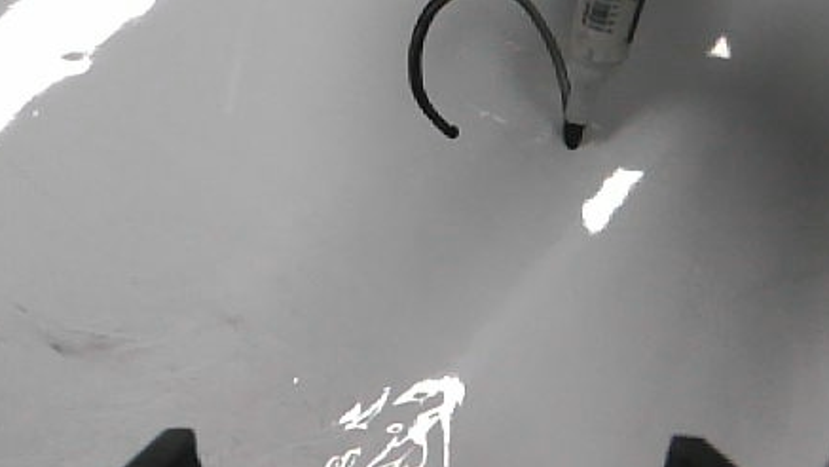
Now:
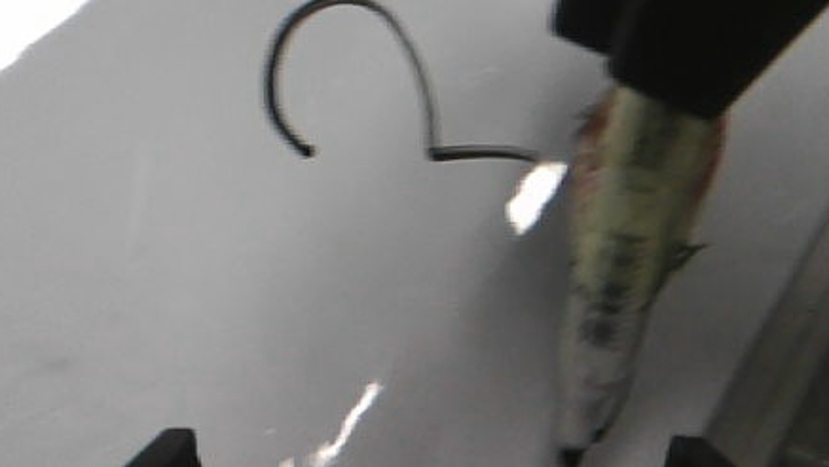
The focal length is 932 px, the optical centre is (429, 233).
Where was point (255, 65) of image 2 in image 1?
[405, 50]
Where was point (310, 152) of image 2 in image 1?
[453, 134]
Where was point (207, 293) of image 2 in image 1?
[362, 261]
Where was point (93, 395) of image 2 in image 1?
[261, 350]
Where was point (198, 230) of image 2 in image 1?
[353, 202]
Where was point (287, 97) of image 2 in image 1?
[434, 80]
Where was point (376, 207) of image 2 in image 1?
[517, 186]
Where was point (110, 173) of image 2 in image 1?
[275, 148]
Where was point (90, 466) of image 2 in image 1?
[258, 414]
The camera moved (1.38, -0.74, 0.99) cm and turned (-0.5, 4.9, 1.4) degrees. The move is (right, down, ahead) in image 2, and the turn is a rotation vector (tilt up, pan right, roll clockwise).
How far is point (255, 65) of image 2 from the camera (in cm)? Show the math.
Match in image 1: (405, 50)
Lens distortion: small
With the camera's turn undone = (405, 50) rotated by (0.5, -4.9, -1.4) degrees = (320, 42)
Shift in x = 320 - 255 = 65 px
Pixels from centre = 320 - 429 = -109 px
Depth = (focal length * move right - pixels from centre * move ahead) / shift = (932 * 1.38 - (-109) * 0.99) / 65 = (1286.16 - (-107.91)) / 65 = 1394.07 / 65 = 21.4 cm
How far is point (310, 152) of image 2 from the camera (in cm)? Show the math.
Match in image 1: (453, 134)
Lens distortion: small
With the camera's turn undone = (453, 134) rotated by (0.5, -4.9, -1.4) degrees = (371, 126)
Shift in x = 371 - 310 = 61 px
Pixels from centre = 371 - 429 = -58 px
Depth = (focal length * move right - pixels from centre * move ahead) / shift = (932 * 1.38 - (-58) * 0.99) / 61 = (1286.16 - (-57.42)) / 61 = 1343.58 / 61 = 22.0 cm
